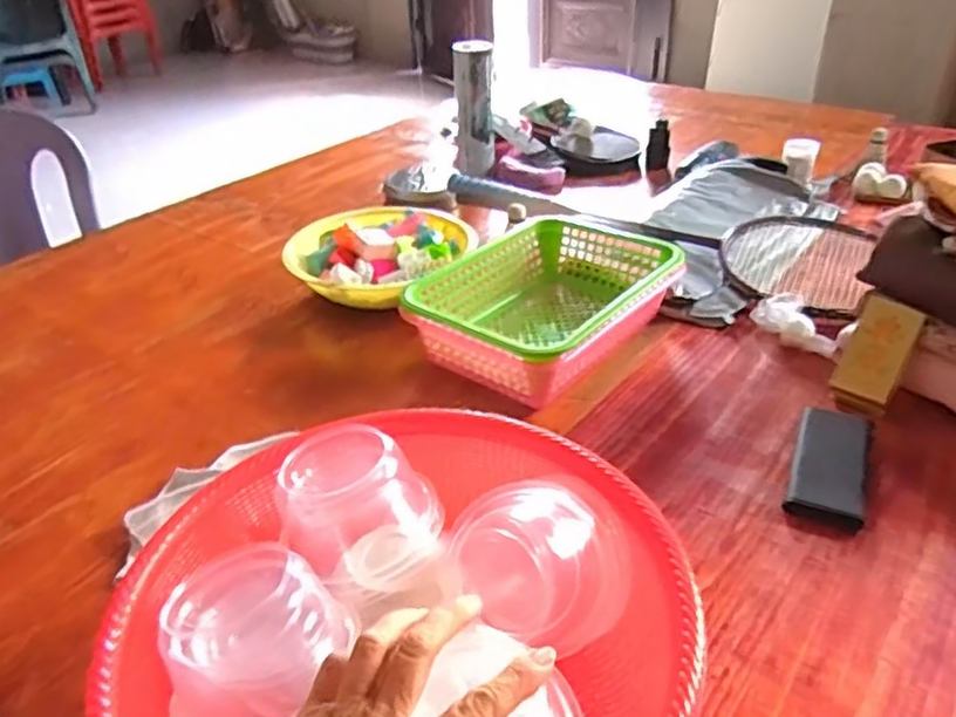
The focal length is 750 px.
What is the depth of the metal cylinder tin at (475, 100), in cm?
132.5
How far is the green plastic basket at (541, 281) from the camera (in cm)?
88.4
